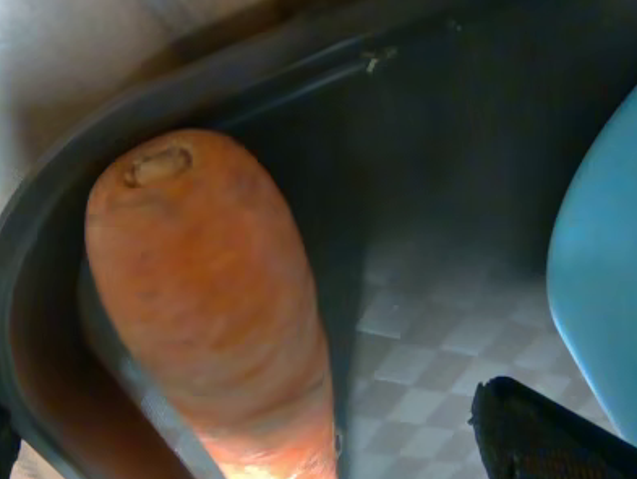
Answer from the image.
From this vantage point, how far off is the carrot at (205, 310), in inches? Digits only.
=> 3.0
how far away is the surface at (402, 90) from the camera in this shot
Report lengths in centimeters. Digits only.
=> 9.0
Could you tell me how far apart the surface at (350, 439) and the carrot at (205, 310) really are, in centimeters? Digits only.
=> 8.3
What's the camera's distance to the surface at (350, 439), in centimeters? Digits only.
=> 14.2
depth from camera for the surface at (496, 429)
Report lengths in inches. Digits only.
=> 3.8
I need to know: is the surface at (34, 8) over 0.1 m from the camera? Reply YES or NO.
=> NO
